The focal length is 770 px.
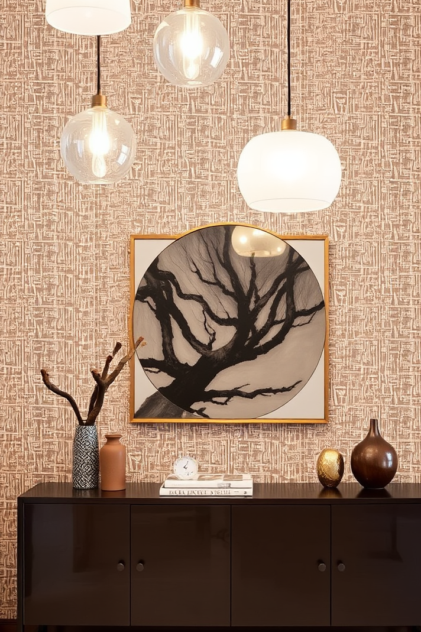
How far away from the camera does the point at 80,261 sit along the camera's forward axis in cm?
337

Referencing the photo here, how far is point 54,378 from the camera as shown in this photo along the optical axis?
337 cm

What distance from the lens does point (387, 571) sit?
292 centimetres

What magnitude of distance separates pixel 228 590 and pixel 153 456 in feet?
2.25

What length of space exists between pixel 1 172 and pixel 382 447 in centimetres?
200

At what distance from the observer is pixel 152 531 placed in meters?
2.95

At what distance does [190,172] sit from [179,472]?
4.21ft

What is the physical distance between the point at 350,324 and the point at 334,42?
124 cm

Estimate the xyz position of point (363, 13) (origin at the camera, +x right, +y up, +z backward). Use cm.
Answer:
(67, 133, -333)

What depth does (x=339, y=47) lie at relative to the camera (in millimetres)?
3330

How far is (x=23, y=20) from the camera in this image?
3364 millimetres

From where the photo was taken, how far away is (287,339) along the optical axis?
3.30 metres

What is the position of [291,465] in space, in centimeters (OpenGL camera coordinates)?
(35, -65, -333)

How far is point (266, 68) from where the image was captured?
334cm

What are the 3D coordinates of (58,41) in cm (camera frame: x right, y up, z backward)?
(-67, 121, -336)

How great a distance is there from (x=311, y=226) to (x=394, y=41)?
2.95 feet

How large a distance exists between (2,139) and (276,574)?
2.16m

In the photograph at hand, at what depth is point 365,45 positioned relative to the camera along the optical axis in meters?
3.33
